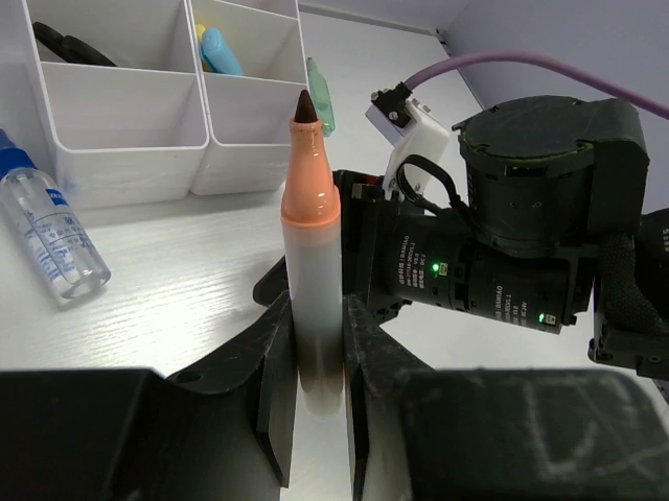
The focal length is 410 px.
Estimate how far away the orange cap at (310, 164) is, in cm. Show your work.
True size: about 2.3 cm
Endpoints: (310, 123), (310, 229)
Size in pixels = 229 - 123 = 106 px
Distance = focal length * true size / size in pixels = 410 * 2.3 / 106 = 8.9 cm
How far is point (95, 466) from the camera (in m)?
0.030
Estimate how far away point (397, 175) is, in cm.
25.0
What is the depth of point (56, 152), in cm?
24.1
